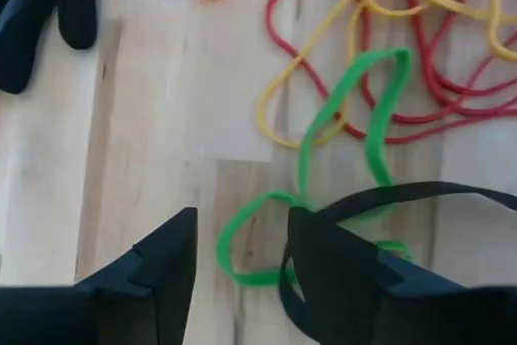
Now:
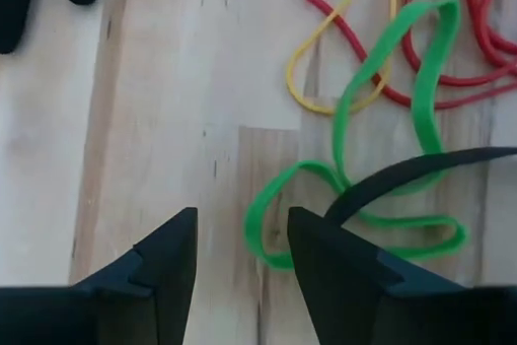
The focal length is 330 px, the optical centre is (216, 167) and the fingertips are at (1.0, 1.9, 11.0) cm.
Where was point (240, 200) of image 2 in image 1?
[217, 226]
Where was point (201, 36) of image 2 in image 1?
[184, 77]
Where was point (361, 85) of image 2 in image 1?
[324, 122]
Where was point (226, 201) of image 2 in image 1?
[206, 225]
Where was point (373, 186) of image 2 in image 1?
[339, 209]
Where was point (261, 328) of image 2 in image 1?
[237, 342]
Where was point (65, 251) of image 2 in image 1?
[69, 266]
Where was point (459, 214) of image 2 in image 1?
[411, 241]
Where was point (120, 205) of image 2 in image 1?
[115, 228]
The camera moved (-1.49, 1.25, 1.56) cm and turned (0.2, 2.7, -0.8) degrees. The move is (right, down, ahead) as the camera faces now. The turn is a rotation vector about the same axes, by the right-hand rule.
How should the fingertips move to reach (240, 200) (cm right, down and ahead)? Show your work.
In image 1: (217, 226)
Lens distortion: small
With the camera's turn undone = (217, 226) rotated by (-0.2, -2.7, 0.8) degrees = (201, 227)
Disparity in x = 201 − 240 = -39 px
Pixels from centre = 201 − 216 = -15 px
Depth = (focal length × move right − pixels from centre × move ahead) / disparity = (330 × (-1.49) − (-15) × 1.56) / (-39) = (-491.7 − (-23.4)) / (-39) = -468.3 / (-39) = 12.0 cm
Right of the camera = (x − centre x) × depth / focal length = (240 − 216) × 12.0 / 330 = 0.9 cm
Down from the camera = (y − centre y) × depth / focal length = (200 − 167) × 12.0 / 330 = 1.2 cm
From the fingertips = (right, down, depth) − fingertips = (0.9, 1.2, 12.0) − (1.0, 1.9, 11.0) = (-0.1, -0.7, 1.0) cm
Between the fingers? maybe
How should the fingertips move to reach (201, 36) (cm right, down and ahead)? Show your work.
In image 1: (184, 77)
Lens distortion: small
With the camera's turn undone = (184, 77) rotated by (-0.2, -2.7, 0.8) degrees = (170, 77)
Disparity in y = 77 − 36 = 41 px
Pixels from centre = 77 − 167 = -90 px
Depth = (focal length × move down − pixels from centre × move ahead) / disparity = (330 × 1.25 − (-90) × 1.56) / 41 = (412.5 − (-140.4)) / 41 = 552.9 / 41 = 13.5 cm
Right of the camera = (x − centre x) × depth / focal length = (201 − 216) × 13.5 / 330 = -0.6 cm
Down from the camera = (y − centre y) × depth / focal length = (36 − 167) × 13.5 / 330 = -5.4 cm
From the fingertips = (right, down, depth) − fingertips = (-0.6, -5.4, 13.5) − (1.0, 1.9, 11.0) = (-1.6, -7.3, 2.5) cm
Between the fingers? no
